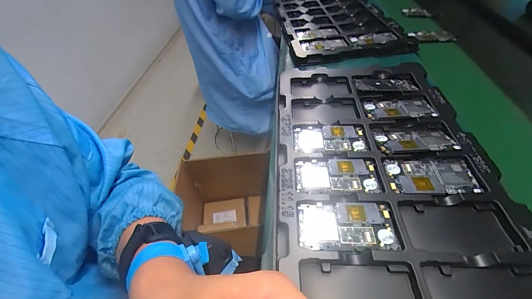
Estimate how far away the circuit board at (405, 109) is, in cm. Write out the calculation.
Edges: (364, 111), (433, 107)
Real size ≈ 13.5 cm
Size in pixels = √((433 − 364)² + (111 − 107)²) = 69 px
Focal length ≈ 250 px
Depth = focal length × real size / size in pixels = 250 × 13.5 / 69 = 48.9 cm
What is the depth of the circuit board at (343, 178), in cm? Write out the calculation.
Edges: (295, 177), (377, 177)
Real size ≈ 13.2 cm
Size in pixels = 377 − 295 = 82 px
Depth = focal length × real size / size in pixels = 250 × 13.2 / 82 = 40.2 cm
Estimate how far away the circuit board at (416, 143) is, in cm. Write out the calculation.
Edges: (376, 144), (457, 142)
Real size ≈ 14.1 cm
Size in pixels = √((457 − 376)² + (144 − 142)²) = 81 px
Depth = focal length × real size / size in pixels = 250 × 14.1 / 81 = 43.5 cm
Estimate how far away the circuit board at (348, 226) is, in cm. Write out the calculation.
Edges: (297, 226), (394, 226)
Real size ≈ 13.3 cm
Size in pixels = 394 − 297 = 97 px
Depth = focal length × real size / size in pixels = 250 × 13.3 / 97 = 34.3 cm
